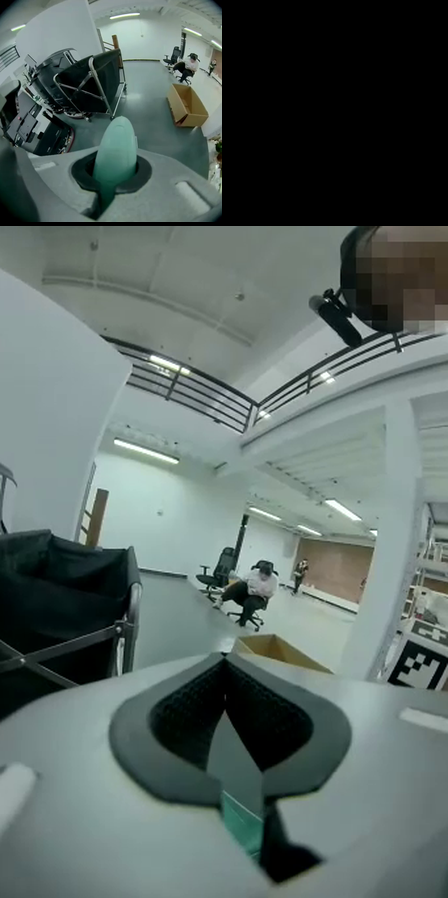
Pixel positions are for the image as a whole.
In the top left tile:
Find the distance between the spot at pixel (155, 111) and the black folding cart at (92, 82).
Answer: 94.0 centimetres
Could you estimate how far the black folding cart at (92, 82) is from the camera?
Answer: 46.5 centimetres
What distance separates the spot at pixel (82, 75) from the spot at pixel (129, 61)?
Answer: 334.4 centimetres
Tell me the distance from the viewpoint to the spot at pixel (129, 61).
Answer: 272.4 centimetres
Is the spot at pixel (69, 103) farther from the camera than the spot at pixel (82, 75), or is it the other way around?
Answer: the spot at pixel (69, 103)
Which of the spot at pixel (155, 111) and the spot at pixel (70, 86) is the camera farther from?
Answer: the spot at pixel (155, 111)
Give me the direct distance from the spot at pixel (145, 111) to the spot at pixel (162, 100).
Answer: 45.5 centimetres
Compute the depth of the spot at pixel (162, 100) in camera coordinates.
Answer: 96.5 centimetres
